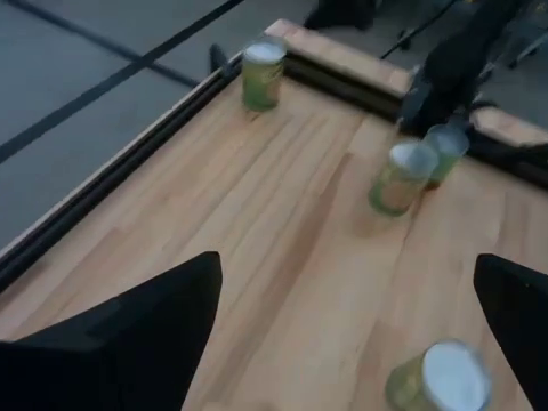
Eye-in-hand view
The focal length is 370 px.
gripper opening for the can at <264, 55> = 6.2 cm
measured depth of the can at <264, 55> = 58.2 cm
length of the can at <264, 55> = 11.8 cm
